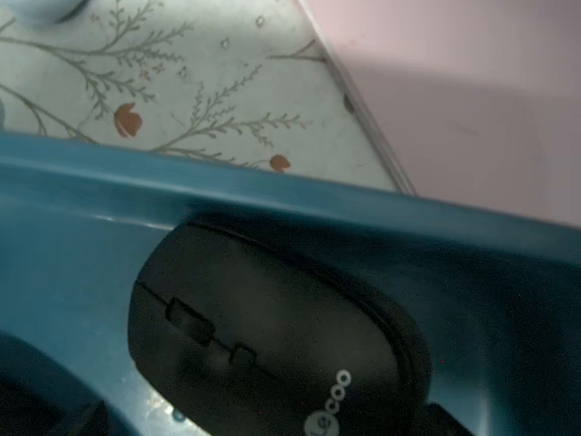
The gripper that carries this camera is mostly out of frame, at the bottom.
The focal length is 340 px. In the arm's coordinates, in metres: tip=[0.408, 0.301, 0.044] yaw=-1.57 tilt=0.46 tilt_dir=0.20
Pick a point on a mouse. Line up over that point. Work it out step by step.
Mouse: pixel (275, 350)
Spot straight below the gripper: (265, 414)
Gap right in the image ≈ 0.003 m
Gap up in the image ≈ 0.018 m
Image right, in the arm's axes = (cos(yaw), sin(yaw)) = (cos(-1.57), sin(-1.57)) = (0.001, -1.000)
Image up, in the arm's axes = (-sin(yaw), cos(yaw)) = (1.000, 0.001)
Move = gap right · image right + gap up · image up = 0.003 · (0.001, -1.000) + 0.018 · (1.000, 0.001) = (0.018, -0.003) m
Target = tip + move = (0.408, 0.301) + (0.018, -0.003) = (0.426, 0.298) m
Distance to move = √(0.018² + (-0.003)²) = 0.018 m
Lined up before the move (within 0.02 m)? 0.018 < 0.02, so yes
